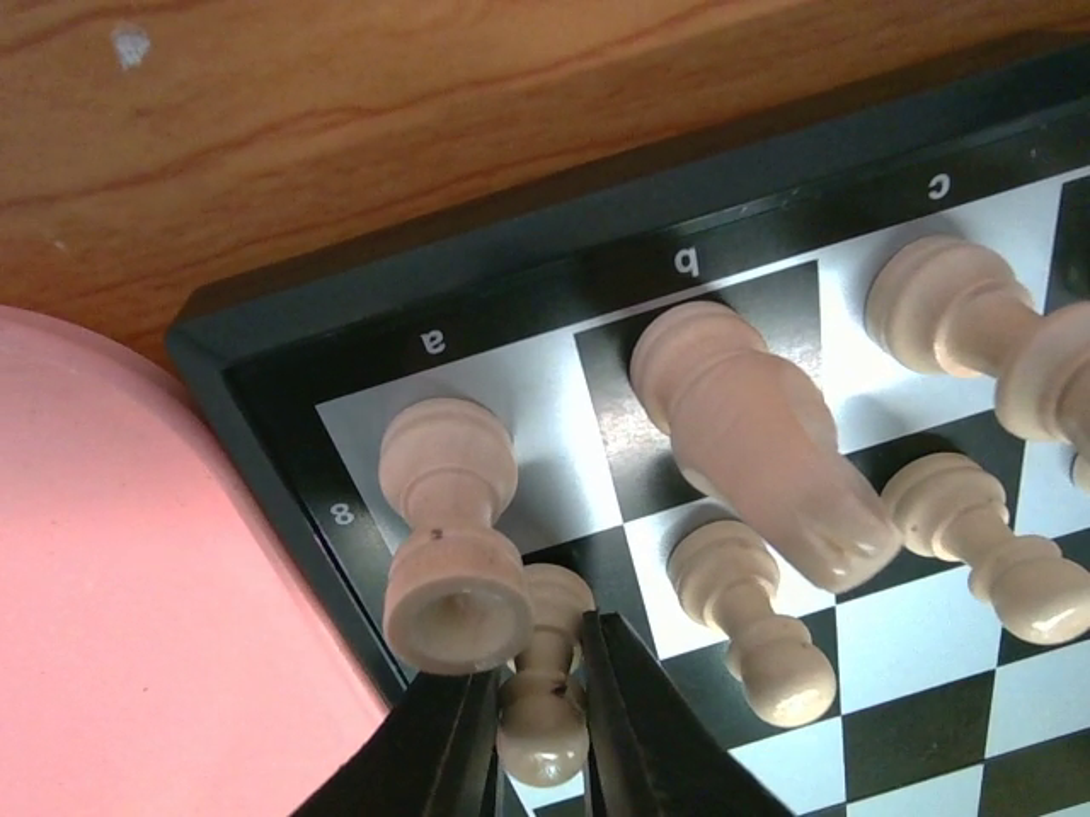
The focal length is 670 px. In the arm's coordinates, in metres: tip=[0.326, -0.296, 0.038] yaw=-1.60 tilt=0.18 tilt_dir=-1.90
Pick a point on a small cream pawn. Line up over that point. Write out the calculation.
Small cream pawn: at (724, 574)
Going straight down, the gripper lands at: (543, 651)
Offset right in the image ≈ 0.027 m
Offset up in the image ≈ 0.011 m
Image right, in the arm's axes = (cos(yaw), sin(yaw)) = (cos(-1.60), sin(-1.60)) = (-0.029, -1.000)
Image up, in the arm's axes = (-sin(yaw), cos(yaw)) = (1.000, -0.029)
Move = offset right * image right + offset up * image up = 0.027 * (-0.029, -1.000) + 0.011 * (1.000, -0.029) = (0.010, -0.027) m
Target = tip + move = (0.326, -0.296) + (0.010, -0.027) = (0.336, -0.323) m
Distance to move = sqrt(0.010^2 + (-0.027)^2) = 0.029 m
Lined up to begin with (within 0.02 m)? 0.029 >= 0.02, so no
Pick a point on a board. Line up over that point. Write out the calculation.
Board: at (956, 719)
Going straight down, the gripper lands at: (543, 651)
Offset right in the image ≈ 0.088 m
Offset up in the image ≈ -0.044 m
Image right, in the arm's axes = (cos(yaw), sin(yaw)) = (cos(-1.60), sin(-1.60)) = (-0.029, -1.000)
Image up, in the arm's axes = (-sin(yaw), cos(yaw)) = (1.000, -0.029)
Move = offset right * image right + offset up * image up = 0.088 * (-0.029, -1.000) + (-0.044) * (1.000, -0.029) = (-0.047, -0.087) m
Target = tip + move = (0.326, -0.296) + (-0.047, -0.087) = (0.279, -0.383) m
Distance to move = sqrt((-0.047)^2 + (-0.087)^2) = 0.099 m
Lined up to begin with (within 0.02 m)? 0.099 >= 0.02, so no
